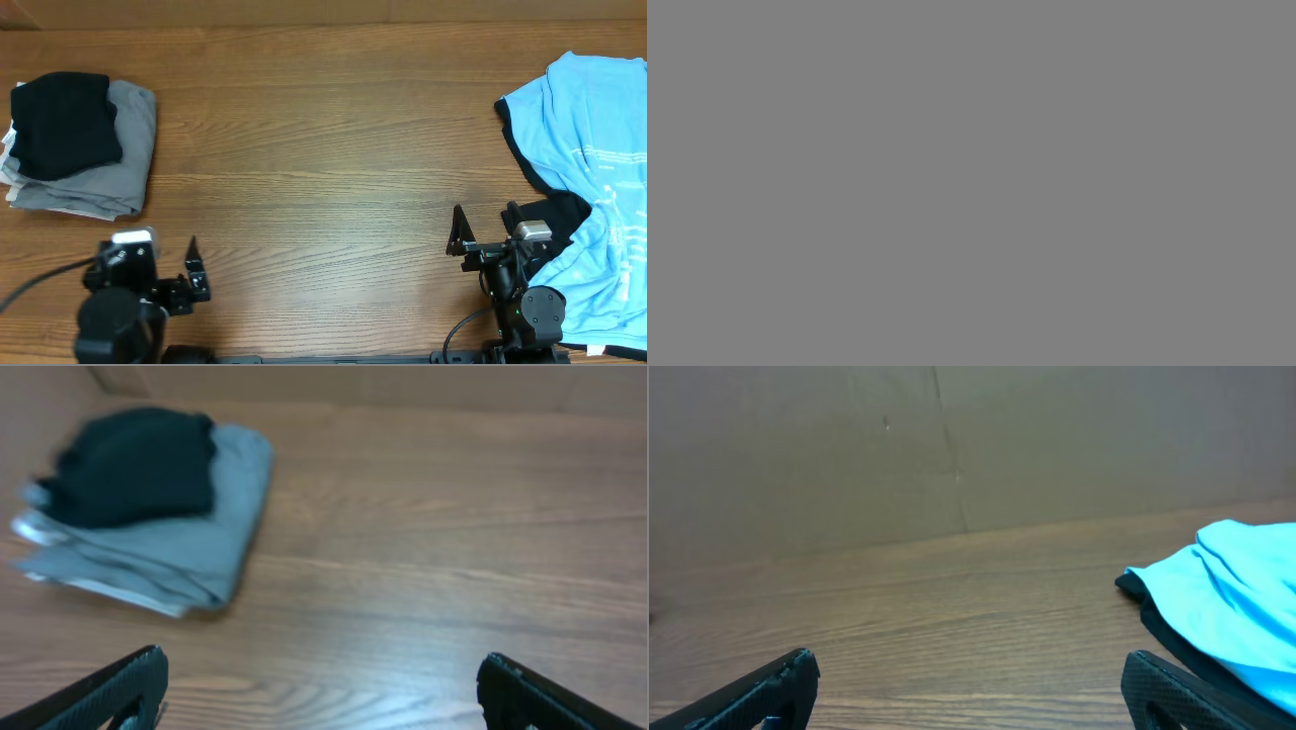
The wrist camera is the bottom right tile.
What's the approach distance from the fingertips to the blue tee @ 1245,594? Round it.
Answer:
approximately 0.21 m
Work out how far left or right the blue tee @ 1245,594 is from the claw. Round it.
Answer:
right by 0.27 m
